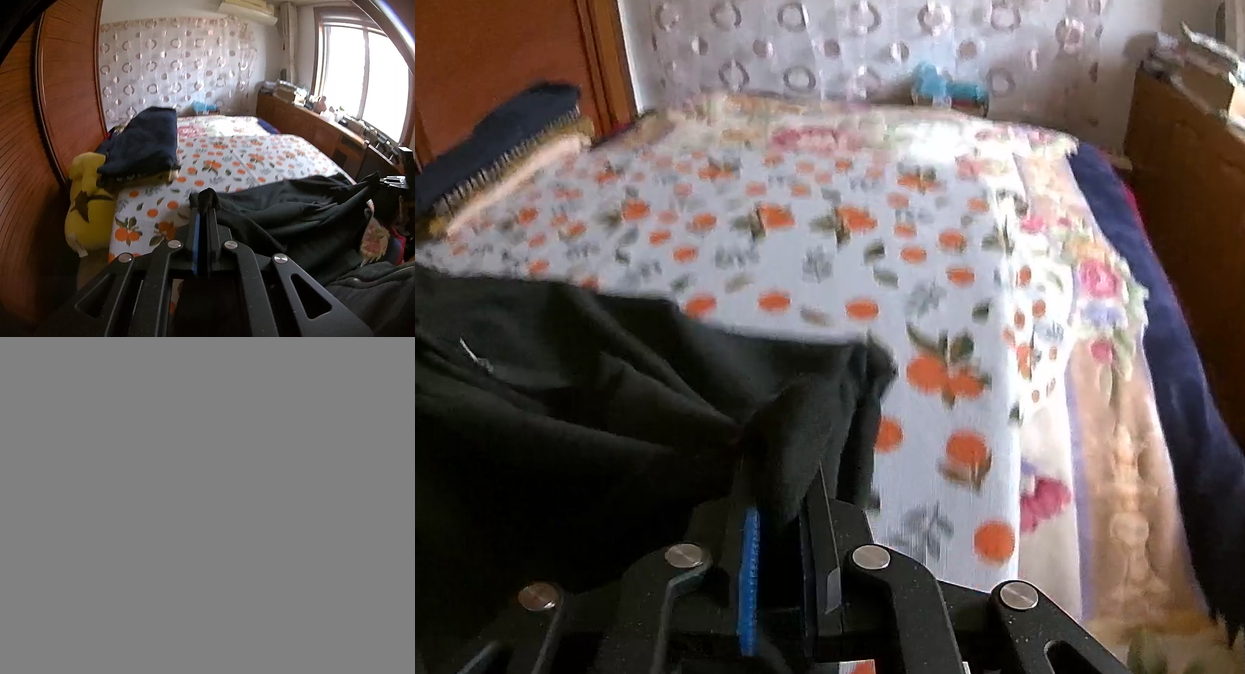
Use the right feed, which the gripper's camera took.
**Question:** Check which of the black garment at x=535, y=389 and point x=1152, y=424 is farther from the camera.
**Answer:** Point x=1152, y=424.

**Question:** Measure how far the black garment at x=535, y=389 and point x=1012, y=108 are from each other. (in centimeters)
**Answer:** Approx. 227.5 cm.

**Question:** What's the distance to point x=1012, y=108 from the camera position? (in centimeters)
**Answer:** Approx. 194.4 cm.

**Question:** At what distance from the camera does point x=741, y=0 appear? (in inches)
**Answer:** Approx. 73.7 in.

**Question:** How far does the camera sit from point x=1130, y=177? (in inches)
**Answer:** Approx. 71.3 in.

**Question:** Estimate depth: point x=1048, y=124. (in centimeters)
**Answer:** Approx. 193.5 cm.

